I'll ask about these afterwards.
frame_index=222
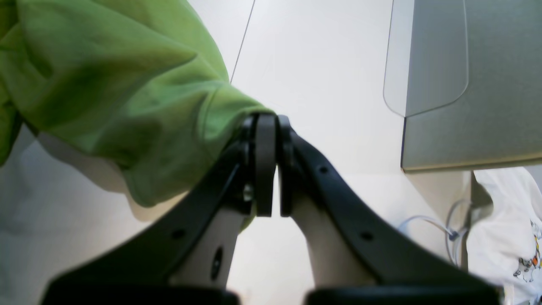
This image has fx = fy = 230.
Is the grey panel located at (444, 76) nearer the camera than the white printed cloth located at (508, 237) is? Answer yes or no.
yes

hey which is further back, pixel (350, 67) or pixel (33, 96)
pixel (350, 67)

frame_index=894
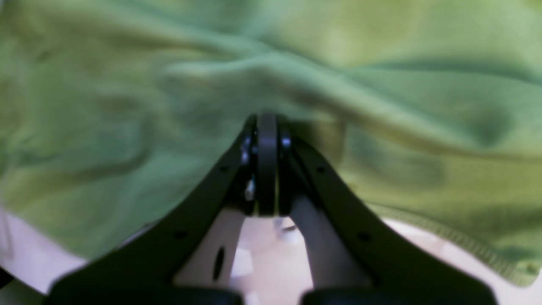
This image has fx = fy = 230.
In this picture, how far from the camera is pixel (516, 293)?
5.2 inches

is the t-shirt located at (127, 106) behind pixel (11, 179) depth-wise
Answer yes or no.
no

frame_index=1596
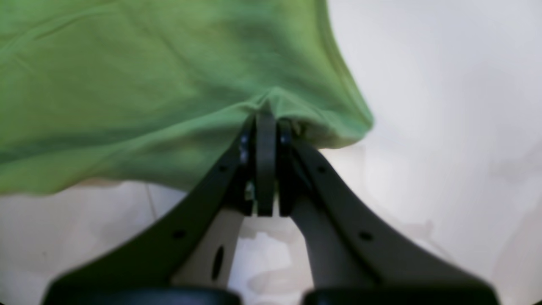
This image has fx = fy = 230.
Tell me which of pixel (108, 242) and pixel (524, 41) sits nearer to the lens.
pixel (524, 41)

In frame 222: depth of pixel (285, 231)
11.5 inches

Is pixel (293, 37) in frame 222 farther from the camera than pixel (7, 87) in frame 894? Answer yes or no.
yes

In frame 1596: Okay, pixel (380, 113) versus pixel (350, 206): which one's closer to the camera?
pixel (350, 206)

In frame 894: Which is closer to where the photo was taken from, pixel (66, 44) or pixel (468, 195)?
pixel (468, 195)

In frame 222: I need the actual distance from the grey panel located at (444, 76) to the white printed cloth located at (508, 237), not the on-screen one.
15.9 inches

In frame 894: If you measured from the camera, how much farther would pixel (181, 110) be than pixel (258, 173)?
1.9 inches

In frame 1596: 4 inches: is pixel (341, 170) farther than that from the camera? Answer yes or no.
yes

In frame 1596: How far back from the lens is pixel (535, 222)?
7.1 inches

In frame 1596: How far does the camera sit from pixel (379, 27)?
6.6 inches

